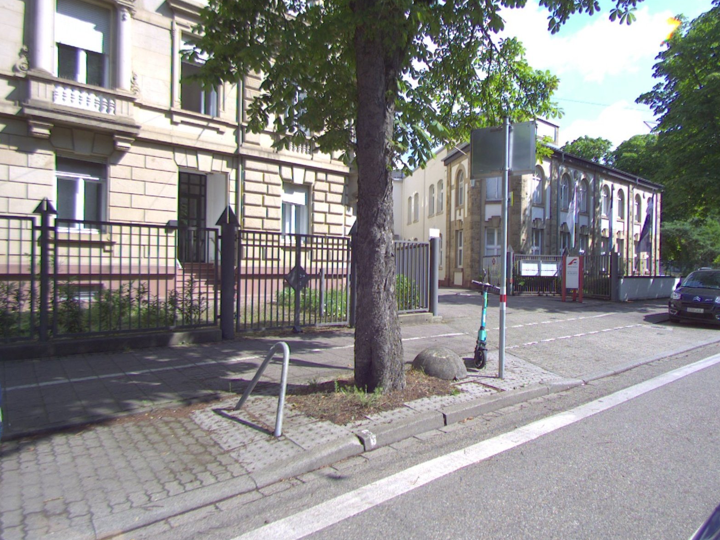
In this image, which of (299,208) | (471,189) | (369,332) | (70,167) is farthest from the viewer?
(471,189)

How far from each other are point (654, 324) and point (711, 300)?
1.68 meters

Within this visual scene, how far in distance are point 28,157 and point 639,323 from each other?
1650 centimetres

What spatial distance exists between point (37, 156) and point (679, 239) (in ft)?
163

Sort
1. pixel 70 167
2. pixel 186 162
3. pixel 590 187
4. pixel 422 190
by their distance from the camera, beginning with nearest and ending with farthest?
pixel 70 167 < pixel 186 162 < pixel 590 187 < pixel 422 190

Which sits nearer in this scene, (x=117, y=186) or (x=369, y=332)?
(x=369, y=332)

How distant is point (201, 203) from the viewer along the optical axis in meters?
15.9

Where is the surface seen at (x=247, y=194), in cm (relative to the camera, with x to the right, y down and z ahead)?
(-356, -233, 1466)

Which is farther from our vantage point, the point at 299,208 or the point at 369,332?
the point at 299,208

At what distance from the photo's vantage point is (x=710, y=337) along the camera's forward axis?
10595 mm

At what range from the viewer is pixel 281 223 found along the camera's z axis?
50.8 feet

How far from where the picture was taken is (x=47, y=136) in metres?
11.5

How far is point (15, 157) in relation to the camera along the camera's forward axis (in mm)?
11306

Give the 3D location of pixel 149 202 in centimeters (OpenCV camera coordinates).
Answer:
(-591, -183, 1310)

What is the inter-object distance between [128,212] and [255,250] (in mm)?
3739

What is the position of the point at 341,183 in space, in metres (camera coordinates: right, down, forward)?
(-0.66, -3.06, 16.80)

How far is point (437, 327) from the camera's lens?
34.5ft

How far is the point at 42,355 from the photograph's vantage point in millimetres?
6710

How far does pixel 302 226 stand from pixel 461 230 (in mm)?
13872

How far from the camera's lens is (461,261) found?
90.9ft

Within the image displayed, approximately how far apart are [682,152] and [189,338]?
17127mm

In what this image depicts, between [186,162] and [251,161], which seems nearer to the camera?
[186,162]

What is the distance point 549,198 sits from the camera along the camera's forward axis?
1022 inches
